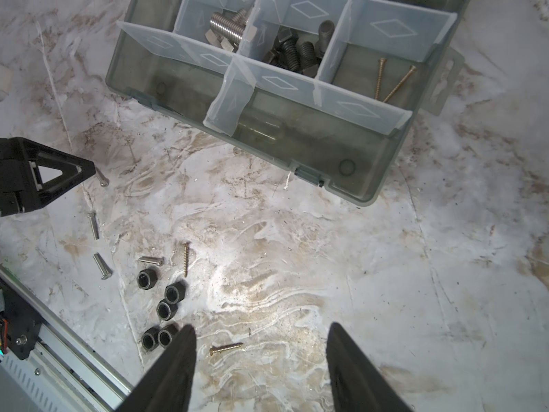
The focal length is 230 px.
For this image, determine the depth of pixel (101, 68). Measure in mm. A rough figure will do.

around 305 mm

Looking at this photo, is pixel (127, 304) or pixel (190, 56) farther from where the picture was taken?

pixel (127, 304)

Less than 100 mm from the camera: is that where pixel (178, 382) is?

yes

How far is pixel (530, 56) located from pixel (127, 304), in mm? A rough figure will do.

around 472 mm

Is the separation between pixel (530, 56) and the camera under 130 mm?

no

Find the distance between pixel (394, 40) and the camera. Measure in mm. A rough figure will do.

around 199 mm

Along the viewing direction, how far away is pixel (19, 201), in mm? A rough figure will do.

around 204 mm

